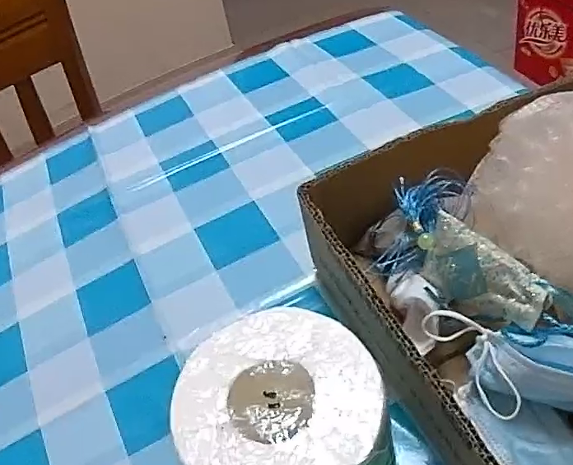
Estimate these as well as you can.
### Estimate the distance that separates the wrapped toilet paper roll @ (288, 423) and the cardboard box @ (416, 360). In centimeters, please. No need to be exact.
Roughly 8 cm

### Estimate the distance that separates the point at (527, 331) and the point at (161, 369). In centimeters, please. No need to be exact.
Roughly 25 cm

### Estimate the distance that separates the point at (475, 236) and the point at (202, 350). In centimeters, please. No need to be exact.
Roughly 16 cm

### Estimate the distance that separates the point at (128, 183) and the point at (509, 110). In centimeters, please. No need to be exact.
Roughly 35 cm

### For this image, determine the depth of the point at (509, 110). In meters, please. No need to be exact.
Roughly 0.42 m

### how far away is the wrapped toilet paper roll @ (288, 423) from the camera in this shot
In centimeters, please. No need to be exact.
Roughly 25 cm

